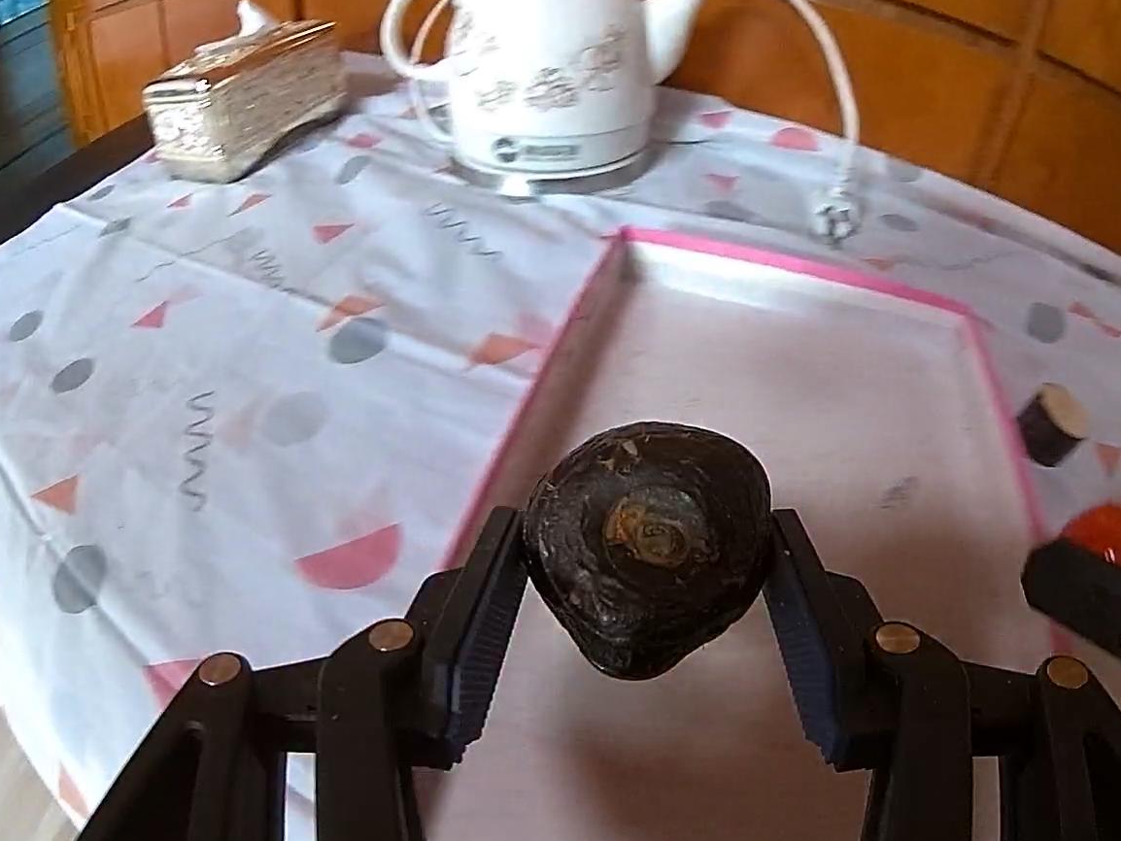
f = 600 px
What width must the gripper clear to close on the dark fuzzy fruit @ <648, 529>, in mm?
Approx. 47 millimeters.

Give me the direct distance from the dark fuzzy fruit @ <648, 529> to the pink-rimmed tray @ <670, 810>. (in mm)
Approx. 95 millimeters.

Please report the distance between the lens and the dark fuzzy fruit @ <648, 529>. (in mm)
Approx. 102 millimeters.

